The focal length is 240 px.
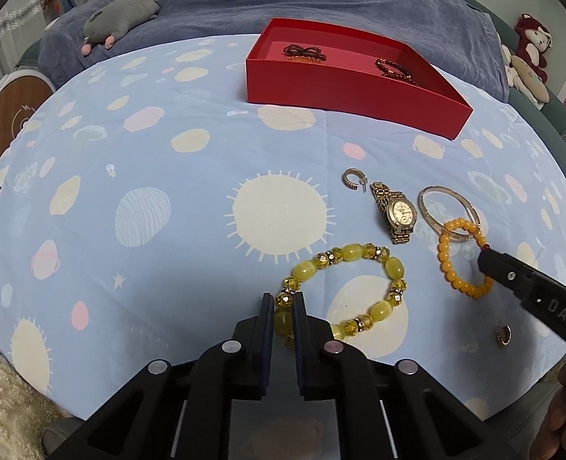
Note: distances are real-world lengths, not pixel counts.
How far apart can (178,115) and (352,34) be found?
1.087 feet

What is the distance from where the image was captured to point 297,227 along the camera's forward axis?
0.492ft

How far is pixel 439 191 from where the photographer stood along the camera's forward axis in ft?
0.576

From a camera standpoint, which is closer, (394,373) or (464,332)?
(394,373)

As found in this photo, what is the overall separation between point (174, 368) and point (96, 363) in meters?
0.088

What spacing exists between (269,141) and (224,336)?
14.8cm

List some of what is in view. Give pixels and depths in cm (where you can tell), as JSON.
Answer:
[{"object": "yellow-green bracelet", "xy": [393, 266]}, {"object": "grey plush toy", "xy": [121, 15]}, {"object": "round wood-topped stand", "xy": [10, 112]}, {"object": "red box", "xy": [344, 84], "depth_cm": 18.9}, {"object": "gold watch", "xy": [398, 215], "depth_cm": 14.4}]

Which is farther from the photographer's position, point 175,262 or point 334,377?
point 175,262

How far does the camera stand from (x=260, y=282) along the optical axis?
0.131 m

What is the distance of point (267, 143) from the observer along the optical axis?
187mm

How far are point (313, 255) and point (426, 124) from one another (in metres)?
0.201

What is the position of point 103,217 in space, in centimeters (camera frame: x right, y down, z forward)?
(-13.4, -1.0, 14.5)

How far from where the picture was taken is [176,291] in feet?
0.409

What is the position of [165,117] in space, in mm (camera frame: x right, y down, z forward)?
(-119, -115, 205)

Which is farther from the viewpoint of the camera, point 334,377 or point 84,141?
point 84,141

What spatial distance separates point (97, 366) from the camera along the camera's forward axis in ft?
0.312

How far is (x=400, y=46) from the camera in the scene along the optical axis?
30.4 cm

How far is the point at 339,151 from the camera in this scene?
187 millimetres
